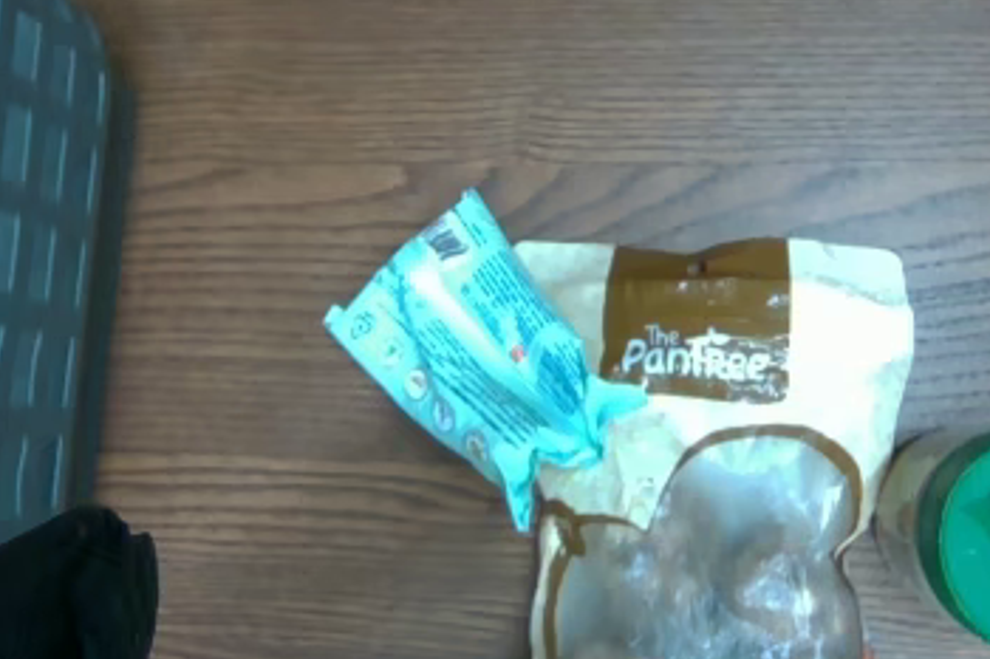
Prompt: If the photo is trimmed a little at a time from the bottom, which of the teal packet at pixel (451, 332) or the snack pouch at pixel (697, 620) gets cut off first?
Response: the snack pouch

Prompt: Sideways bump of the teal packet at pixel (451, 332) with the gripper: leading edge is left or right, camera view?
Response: left

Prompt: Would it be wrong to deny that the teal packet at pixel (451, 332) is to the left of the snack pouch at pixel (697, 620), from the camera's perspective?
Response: yes

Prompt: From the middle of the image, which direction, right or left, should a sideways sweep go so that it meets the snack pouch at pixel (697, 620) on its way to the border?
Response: right

